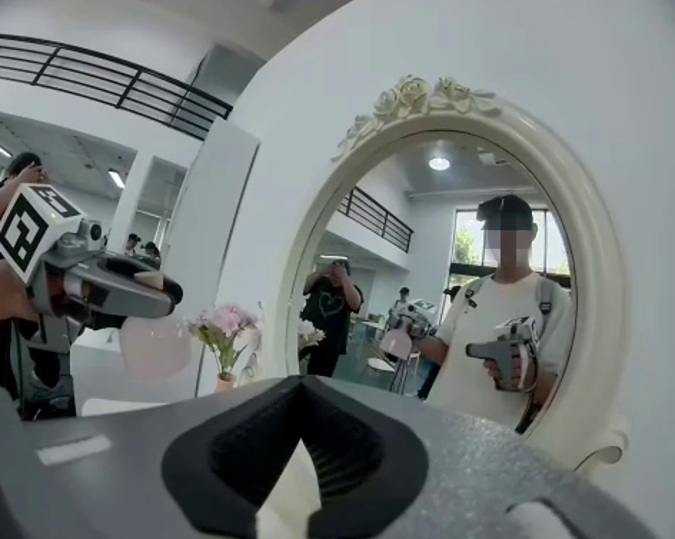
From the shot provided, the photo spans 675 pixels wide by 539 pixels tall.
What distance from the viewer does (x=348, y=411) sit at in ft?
0.242

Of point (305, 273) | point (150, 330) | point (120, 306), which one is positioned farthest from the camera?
point (305, 273)

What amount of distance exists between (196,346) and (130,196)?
7.745ft

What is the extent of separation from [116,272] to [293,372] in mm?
371

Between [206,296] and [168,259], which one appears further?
[206,296]

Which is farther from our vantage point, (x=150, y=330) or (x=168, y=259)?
(x=168, y=259)

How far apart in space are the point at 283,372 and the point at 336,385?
0.369 m

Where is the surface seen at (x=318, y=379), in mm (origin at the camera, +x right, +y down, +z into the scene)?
(-8, 54, 99)

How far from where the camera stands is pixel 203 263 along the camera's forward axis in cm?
83.3

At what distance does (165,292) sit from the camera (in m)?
0.172

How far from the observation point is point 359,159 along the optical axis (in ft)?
1.285

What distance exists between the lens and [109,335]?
63.6cm

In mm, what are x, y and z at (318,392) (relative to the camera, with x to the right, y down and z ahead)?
(-7, 56, 89)

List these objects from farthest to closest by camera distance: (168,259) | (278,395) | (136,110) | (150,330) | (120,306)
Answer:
(136,110), (168,259), (150,330), (120,306), (278,395)

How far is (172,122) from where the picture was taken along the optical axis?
213.5 centimetres

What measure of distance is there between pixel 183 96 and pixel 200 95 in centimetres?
26.2

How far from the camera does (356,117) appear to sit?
14.11 inches

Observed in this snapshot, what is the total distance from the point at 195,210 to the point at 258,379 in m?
0.746

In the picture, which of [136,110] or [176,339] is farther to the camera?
[136,110]

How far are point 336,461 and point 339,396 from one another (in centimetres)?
2.9

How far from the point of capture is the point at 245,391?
82 mm

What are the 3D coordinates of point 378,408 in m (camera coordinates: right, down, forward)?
(0.017, 0.053, 0.076)

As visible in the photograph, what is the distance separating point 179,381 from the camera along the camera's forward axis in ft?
2.564
